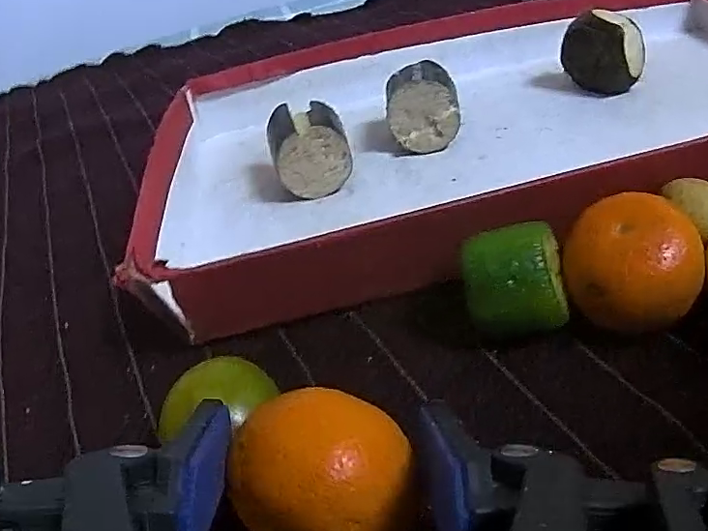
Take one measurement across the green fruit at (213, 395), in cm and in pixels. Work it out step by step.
Real span ≈ 2.9 cm
Edges: (163, 403), (277, 386)
Span in the image = √((277 − 163)² + (403 − 386)²) = 115 px
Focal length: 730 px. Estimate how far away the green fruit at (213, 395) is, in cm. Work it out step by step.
Depth = focal length × real span ÷ span in the image = 730 × 2.9 ÷ 115 = 18.4 cm
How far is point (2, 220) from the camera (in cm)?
36.7
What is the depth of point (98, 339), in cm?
25.2
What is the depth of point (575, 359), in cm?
19.4
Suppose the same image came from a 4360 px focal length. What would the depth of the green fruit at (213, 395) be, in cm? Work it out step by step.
Depth = focal length × real span ÷ span in the image = 4360 × 2.9 ÷ 115 = 109.9 cm
